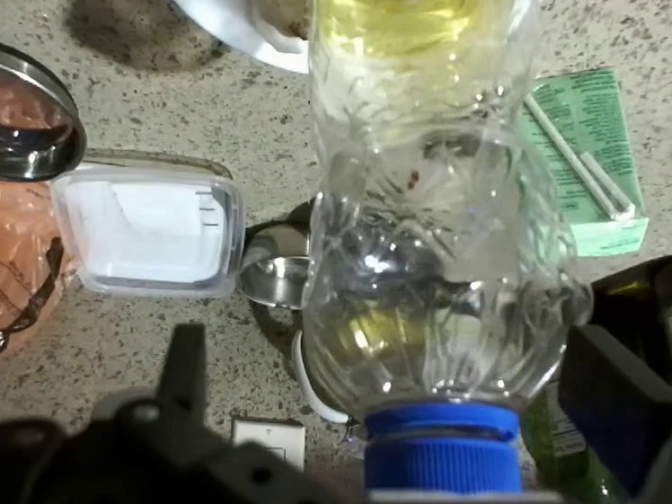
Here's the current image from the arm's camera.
Tell me which of the spot at pixel (489, 137) and the spot at pixel (524, 464) sits nearer to the lens.
Answer:
spot at pixel (489, 137)
Tell me which of the spot at pixel (136, 180) and the spot at pixel (290, 334) sits nearer to the lens.
Answer:
spot at pixel (136, 180)
Tell me which of the spot at pixel (82, 200) and the spot at pixel (58, 338) sits nearer to the lens.
Answer:
spot at pixel (82, 200)
